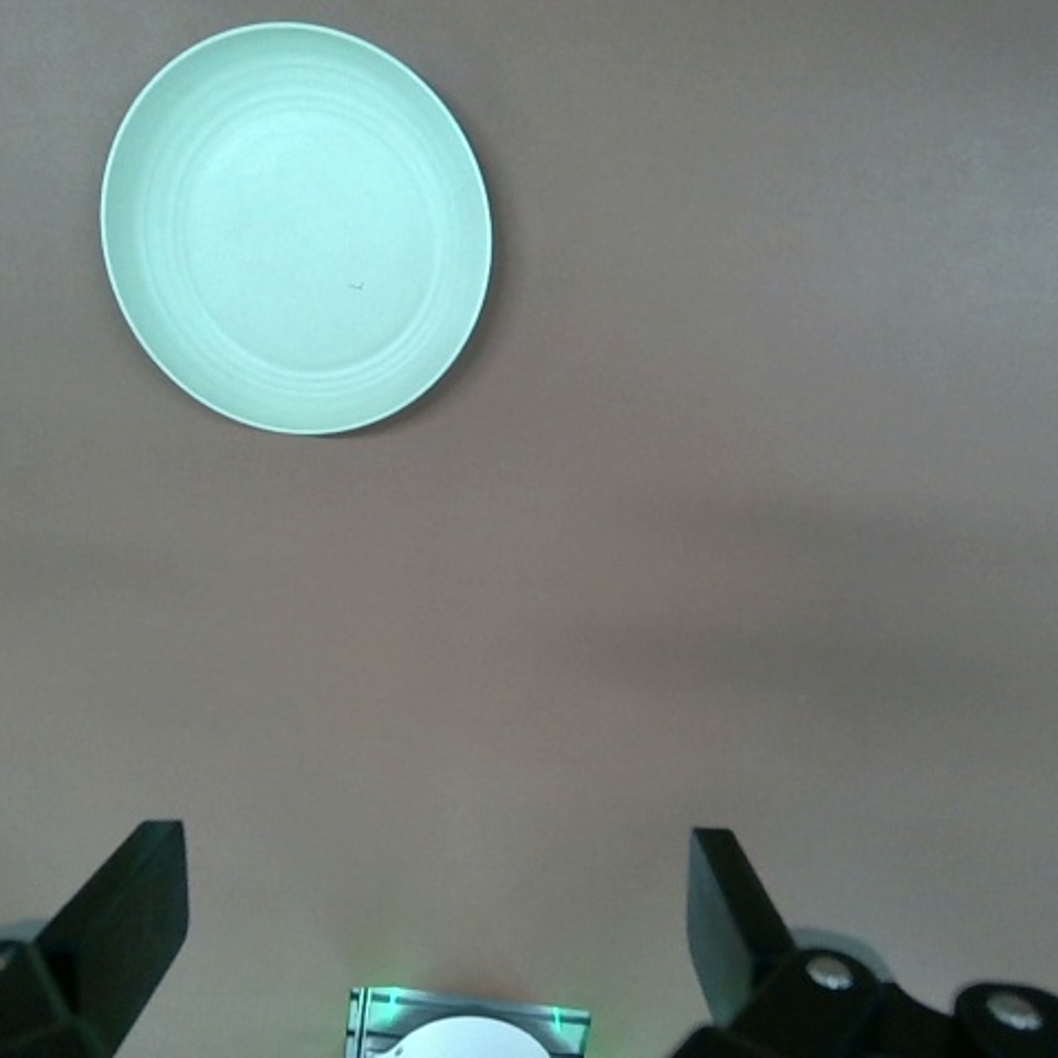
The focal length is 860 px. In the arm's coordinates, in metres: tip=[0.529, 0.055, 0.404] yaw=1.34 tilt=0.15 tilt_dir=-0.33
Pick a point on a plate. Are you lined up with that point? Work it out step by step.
Plate: pixel (298, 210)
Where the gripper would land: (486, 460)
Gap right in the picture ≈ -0.109 m
Gap up in the picture ≈ 0.152 m
Picture right, in the arm's axes = (cos(yaw), sin(yaw)) = (cos(1.34), sin(1.34)) = (0.229, 0.973)
Picture up, in the arm's axes = (-sin(yaw), cos(yaw)) = (-0.973, 0.229)
Move = gap right · picture right + gap up · picture up = -0.109 · (0.229, 0.973) + 0.152 · (-0.973, 0.229) = (-0.173, -0.071) m
Target = tip + move = (0.529, 0.055) + (-0.173, -0.071) = (0.356, -0.016) m
Length of the move = √((-0.173)² + (-0.071)²) = 0.187 m
Lined up (within 0.02 m)? 0.187 ≥ 0.02, so no
